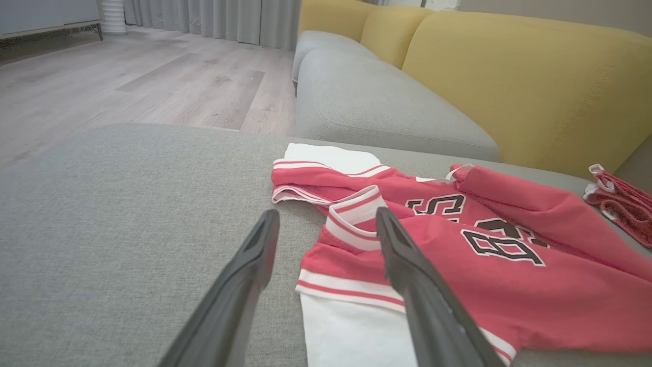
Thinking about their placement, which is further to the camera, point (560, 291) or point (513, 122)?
point (513, 122)

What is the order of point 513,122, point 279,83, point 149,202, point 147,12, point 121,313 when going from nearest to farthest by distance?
point 121,313
point 149,202
point 513,122
point 279,83
point 147,12

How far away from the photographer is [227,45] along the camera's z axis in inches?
114.38

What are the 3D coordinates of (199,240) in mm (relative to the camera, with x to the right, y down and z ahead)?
(-106, 38, 206)

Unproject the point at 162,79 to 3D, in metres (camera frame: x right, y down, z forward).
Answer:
(-1.064, -0.750, 1.587)

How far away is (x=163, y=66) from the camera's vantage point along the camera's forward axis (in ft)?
5.967

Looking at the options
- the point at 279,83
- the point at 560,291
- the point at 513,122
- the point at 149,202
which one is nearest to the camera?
the point at 560,291

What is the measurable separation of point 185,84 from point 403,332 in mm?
1884

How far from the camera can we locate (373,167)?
32.9 cm

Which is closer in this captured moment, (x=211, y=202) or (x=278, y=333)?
(x=278, y=333)

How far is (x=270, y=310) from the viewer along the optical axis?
0.172 meters

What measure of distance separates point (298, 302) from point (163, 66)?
2275 mm

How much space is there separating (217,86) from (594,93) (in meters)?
1.813

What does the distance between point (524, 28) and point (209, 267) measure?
1077mm

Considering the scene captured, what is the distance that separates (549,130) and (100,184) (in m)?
0.916

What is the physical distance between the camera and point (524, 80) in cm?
70.2

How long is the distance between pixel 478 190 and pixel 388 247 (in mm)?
237

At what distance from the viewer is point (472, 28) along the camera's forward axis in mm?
960

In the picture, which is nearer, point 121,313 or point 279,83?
point 121,313

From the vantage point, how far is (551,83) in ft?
2.051

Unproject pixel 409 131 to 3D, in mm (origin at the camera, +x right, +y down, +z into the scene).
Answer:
(216, -162, 638)

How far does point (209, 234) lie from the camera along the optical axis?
21.3 cm

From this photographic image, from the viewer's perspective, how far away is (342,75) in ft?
2.962
